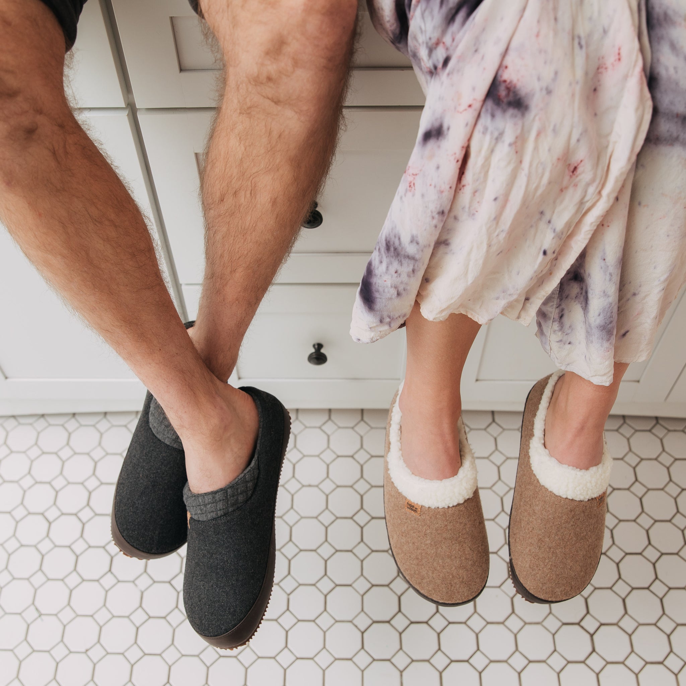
Question: What's the actual width across the tan felt slipper near column 553, row 513? A rough figure will do. Tell me briefly.
Answer: Around 10 cm, I'd say.

Question: Along the viewing direction, how far away is the tan felt slipper near column 553, row 513? A rough figure will do. Tell me briefly.
Answer: About 87 cm.

Question: I need the actual distance from the dark gray slipper near column 236, row 539 to the tan felt slipper near column 553, row 513, not the on-screen one. A rough figure will do. Tell me briefly.
Answer: 33 cm or so.

